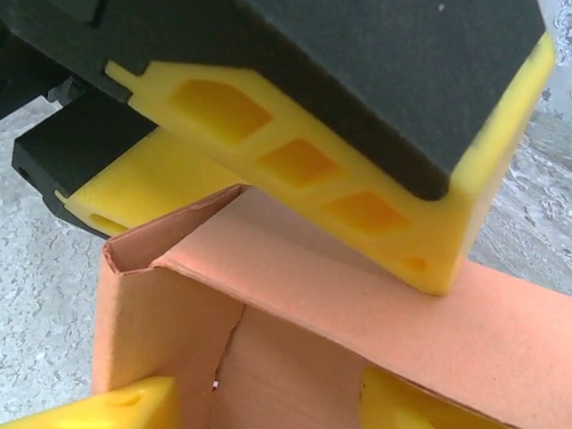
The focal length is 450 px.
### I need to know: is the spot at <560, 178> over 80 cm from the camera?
no

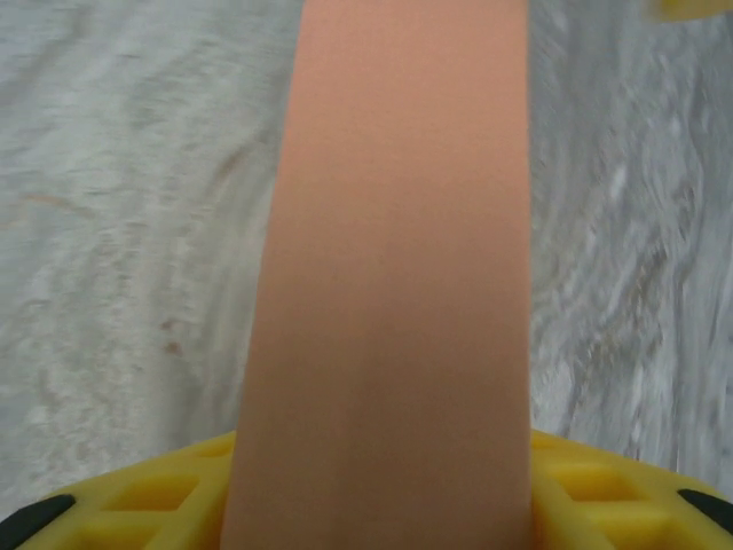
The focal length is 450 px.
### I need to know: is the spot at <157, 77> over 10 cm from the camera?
yes

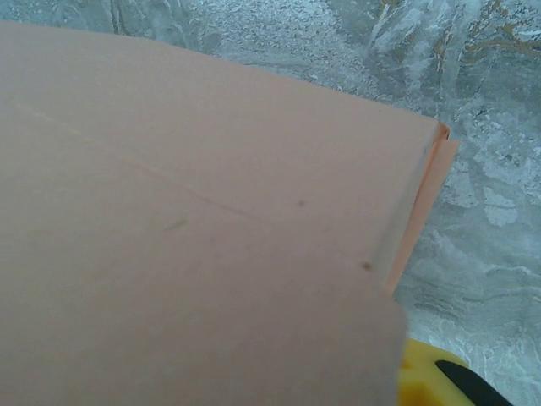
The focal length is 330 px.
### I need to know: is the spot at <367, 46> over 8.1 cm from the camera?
yes

